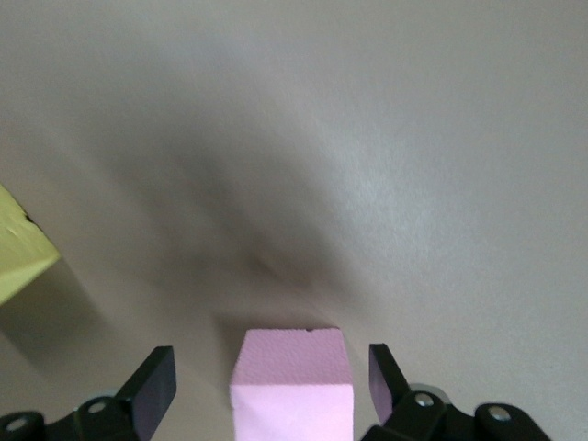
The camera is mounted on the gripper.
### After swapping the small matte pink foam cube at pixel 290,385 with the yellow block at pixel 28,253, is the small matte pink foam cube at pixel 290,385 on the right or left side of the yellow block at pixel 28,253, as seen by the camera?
Left.

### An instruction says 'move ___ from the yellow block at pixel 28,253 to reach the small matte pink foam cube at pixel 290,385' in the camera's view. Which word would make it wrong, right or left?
Left.

